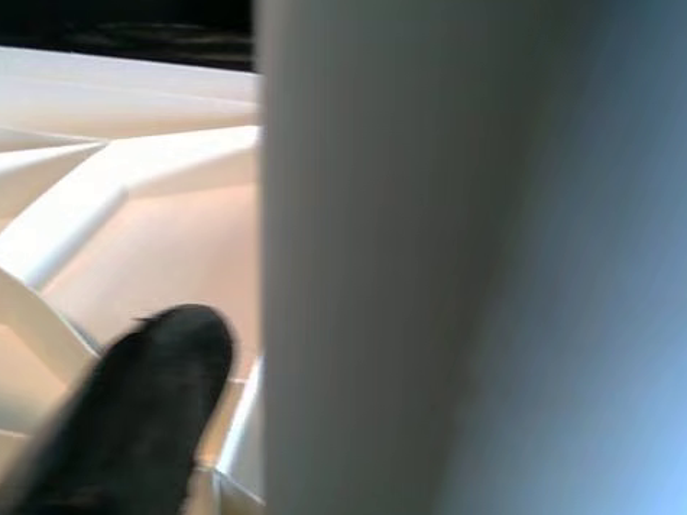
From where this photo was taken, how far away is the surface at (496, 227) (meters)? About 0.062 meters
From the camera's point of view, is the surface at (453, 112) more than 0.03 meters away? Yes
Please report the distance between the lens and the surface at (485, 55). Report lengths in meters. About 0.058 meters
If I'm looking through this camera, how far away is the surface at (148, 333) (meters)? About 0.084 meters
